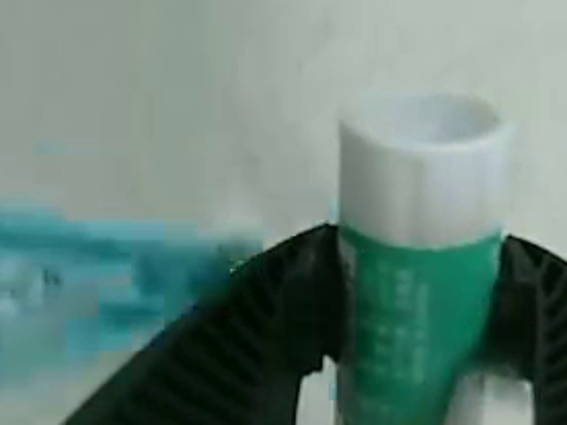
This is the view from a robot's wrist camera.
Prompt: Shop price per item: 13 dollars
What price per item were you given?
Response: 13 dollars

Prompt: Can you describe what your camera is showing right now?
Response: A green cylinder with a white top is between black ribbed gripper fingers, with a blurry light-blue object to the left against a pale background.

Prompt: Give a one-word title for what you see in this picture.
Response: Grasp

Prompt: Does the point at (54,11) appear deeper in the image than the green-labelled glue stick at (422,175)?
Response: Yes

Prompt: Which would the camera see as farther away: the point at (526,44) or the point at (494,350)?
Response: point at (526,44)

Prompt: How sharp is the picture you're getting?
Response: Quite blurry and low-resolution

